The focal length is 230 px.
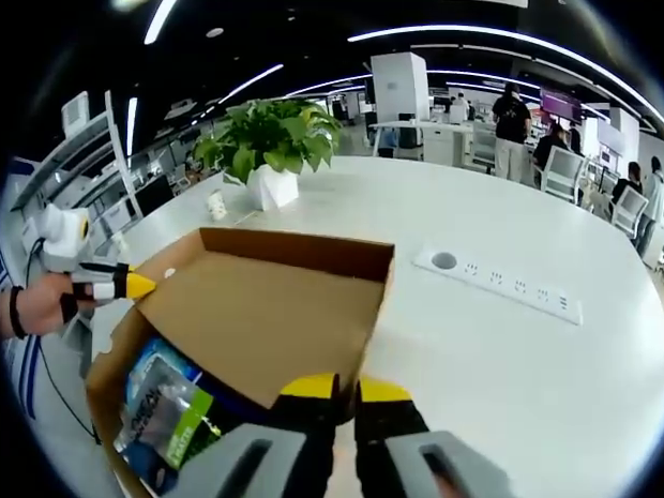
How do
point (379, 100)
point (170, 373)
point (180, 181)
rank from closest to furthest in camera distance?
1. point (170, 373)
2. point (180, 181)
3. point (379, 100)

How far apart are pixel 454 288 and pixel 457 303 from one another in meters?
0.03

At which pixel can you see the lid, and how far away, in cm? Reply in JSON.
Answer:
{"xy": [266, 315], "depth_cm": 17.8}

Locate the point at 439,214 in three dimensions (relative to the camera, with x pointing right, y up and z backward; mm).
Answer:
(228, 77, -441)

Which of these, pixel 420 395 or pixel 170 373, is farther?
pixel 420 395

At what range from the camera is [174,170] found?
4038 mm

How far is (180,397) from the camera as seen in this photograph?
12.2 cm

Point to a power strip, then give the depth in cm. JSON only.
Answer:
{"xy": [496, 285], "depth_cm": 25.7}

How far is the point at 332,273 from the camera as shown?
21.9 cm

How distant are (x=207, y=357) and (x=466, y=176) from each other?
0.83m

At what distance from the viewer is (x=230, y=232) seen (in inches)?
10.52

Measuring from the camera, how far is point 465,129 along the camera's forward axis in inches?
91.41

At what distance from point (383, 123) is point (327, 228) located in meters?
3.68

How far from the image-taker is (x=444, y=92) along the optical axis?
4414mm

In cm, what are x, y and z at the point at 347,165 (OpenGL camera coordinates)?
(6.0, 34.0, -87.2)

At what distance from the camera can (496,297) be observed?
24.1 centimetres

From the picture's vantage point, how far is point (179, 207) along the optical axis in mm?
942

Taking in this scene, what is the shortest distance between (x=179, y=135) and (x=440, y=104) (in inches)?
261.90

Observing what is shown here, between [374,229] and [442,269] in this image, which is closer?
[442,269]
